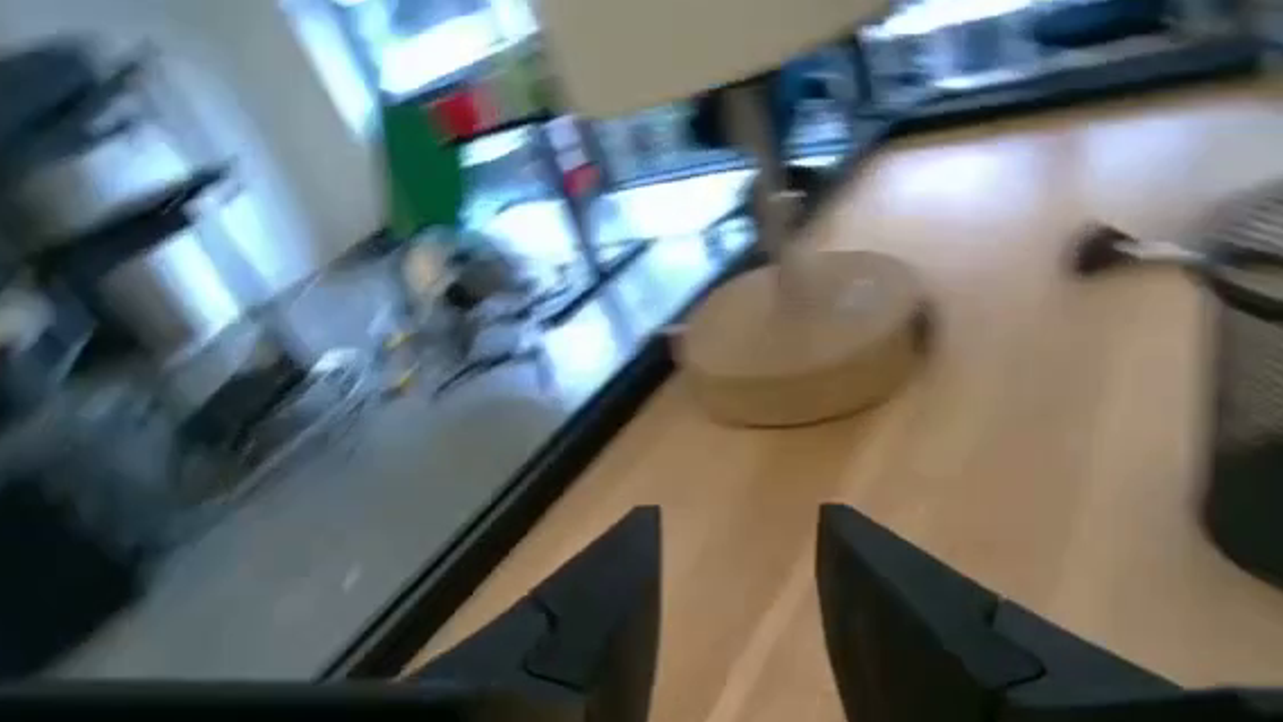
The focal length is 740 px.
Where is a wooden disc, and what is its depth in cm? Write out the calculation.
Pixel: (808, 363)
Edges: (683, 376), (931, 305)
Span in the image = sqrt((931 - 683)^2 + (376 - 305)^2) = 258 px
True span: about 13.4 cm
Depth = focal length * true span / span in the image = 740 * 13.4 / 258 = 38.4 cm
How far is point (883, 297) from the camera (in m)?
0.385
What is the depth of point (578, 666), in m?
0.063
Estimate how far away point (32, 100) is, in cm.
241.3
